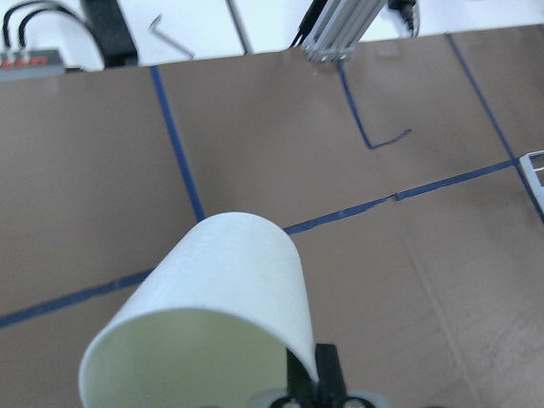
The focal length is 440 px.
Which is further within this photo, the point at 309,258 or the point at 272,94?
the point at 272,94

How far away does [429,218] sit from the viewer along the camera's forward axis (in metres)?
0.576

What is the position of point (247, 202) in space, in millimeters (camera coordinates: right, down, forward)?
(-28, -2, 502)

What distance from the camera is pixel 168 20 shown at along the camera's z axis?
64.9 centimetres

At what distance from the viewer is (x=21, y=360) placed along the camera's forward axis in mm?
380

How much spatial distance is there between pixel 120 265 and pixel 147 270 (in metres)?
0.025

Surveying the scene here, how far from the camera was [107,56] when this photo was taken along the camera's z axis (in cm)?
56.9

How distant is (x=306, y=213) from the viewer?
1.707ft

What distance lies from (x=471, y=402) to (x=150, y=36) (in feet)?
2.063

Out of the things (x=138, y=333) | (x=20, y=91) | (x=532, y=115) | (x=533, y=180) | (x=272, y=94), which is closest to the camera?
(x=138, y=333)

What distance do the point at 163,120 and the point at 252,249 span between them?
0.382 m

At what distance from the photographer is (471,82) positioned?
70.2cm

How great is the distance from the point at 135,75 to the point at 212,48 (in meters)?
0.174

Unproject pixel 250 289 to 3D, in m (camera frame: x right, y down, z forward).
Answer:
(-0.007, 0.026, 0.136)

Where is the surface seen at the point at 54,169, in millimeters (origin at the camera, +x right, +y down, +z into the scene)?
(-220, -34, 449)

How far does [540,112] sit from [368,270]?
46.6cm

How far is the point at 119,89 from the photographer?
504 mm

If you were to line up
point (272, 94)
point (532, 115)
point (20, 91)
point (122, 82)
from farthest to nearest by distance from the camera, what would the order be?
point (532, 115), point (272, 94), point (122, 82), point (20, 91)

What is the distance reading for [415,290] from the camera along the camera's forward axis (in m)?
0.528

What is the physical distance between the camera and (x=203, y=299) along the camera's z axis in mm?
125

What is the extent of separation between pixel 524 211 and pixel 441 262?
0.187m

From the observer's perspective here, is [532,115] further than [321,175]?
Yes
